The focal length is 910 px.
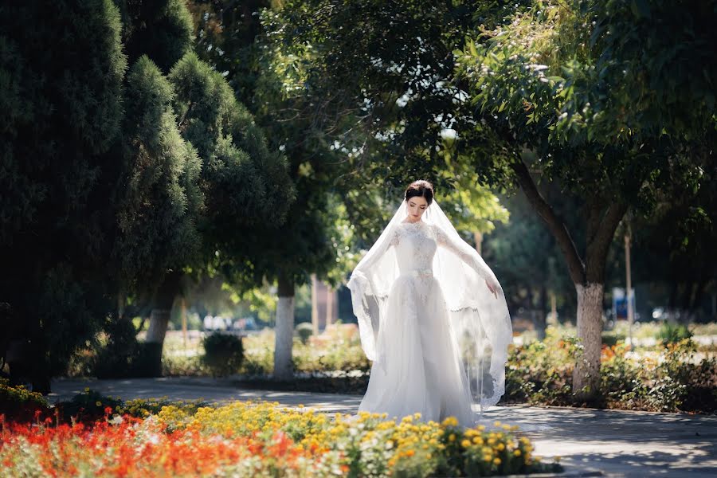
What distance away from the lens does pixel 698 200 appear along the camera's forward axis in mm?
15938

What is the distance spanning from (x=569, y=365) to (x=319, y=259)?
5774 millimetres

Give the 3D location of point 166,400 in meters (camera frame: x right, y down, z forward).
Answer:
(-2.51, 2.11, 11.88)

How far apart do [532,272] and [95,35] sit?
3466 centimetres

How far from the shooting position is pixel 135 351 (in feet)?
47.8

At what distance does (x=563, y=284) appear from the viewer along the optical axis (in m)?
41.5

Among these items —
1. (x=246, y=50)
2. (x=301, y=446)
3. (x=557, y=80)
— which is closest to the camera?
(x=301, y=446)

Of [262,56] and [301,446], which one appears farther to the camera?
[262,56]

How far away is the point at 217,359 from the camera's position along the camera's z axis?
2298 centimetres

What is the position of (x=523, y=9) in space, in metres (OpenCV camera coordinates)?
(2.20, -3.06, 12.13)

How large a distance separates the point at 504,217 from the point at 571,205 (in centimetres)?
1456

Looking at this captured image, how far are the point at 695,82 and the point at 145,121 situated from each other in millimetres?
7160

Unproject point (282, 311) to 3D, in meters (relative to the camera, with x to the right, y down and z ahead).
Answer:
(-1.71, 1.62, 20.45)

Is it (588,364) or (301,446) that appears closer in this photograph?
(301,446)

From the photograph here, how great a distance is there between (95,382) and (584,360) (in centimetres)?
1102

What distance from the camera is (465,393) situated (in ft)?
29.1

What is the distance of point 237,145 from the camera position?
13.9m

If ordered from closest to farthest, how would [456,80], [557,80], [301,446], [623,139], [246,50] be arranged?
[301,446] < [557,80] < [623,139] < [456,80] < [246,50]

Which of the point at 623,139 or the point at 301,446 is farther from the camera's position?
the point at 623,139

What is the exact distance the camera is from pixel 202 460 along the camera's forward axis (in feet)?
19.7

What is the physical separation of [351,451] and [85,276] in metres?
7.04

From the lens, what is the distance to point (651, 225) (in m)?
21.2

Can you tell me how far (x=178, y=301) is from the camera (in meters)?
28.5
